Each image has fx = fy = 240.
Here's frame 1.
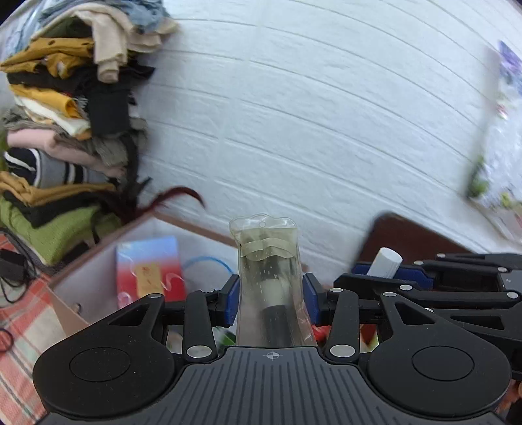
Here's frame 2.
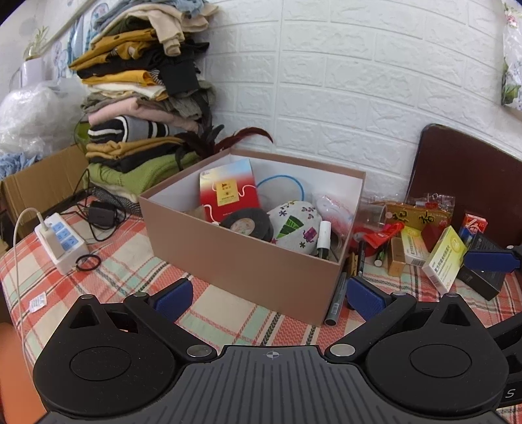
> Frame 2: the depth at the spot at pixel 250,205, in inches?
about 15.6 inches
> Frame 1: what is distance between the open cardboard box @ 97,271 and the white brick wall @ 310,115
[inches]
about 16.7 inches
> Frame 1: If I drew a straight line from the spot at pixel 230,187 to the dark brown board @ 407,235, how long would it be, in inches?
about 14.0 inches
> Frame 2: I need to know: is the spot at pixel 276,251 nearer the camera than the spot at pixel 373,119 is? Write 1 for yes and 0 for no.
1
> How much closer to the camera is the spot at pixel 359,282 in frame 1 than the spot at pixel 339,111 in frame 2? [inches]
12.6 inches
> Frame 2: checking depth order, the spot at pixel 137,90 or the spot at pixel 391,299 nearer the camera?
the spot at pixel 391,299
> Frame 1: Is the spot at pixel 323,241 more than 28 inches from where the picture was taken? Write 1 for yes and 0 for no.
0
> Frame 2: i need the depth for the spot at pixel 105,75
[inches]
about 15.3 inches
